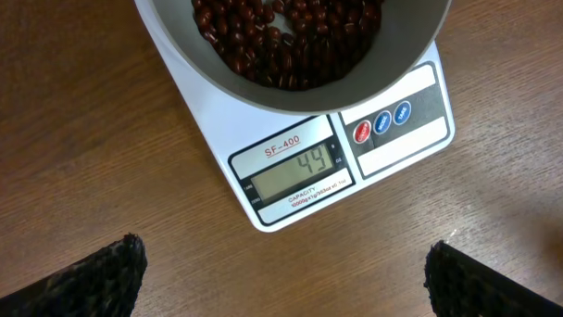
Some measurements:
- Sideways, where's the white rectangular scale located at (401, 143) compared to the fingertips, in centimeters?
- Estimate: 7.4 centimeters right.
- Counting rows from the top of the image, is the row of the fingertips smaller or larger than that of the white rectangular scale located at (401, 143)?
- The row number is larger for the fingertips.
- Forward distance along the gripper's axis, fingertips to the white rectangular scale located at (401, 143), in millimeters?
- Approximately 112 millimeters.
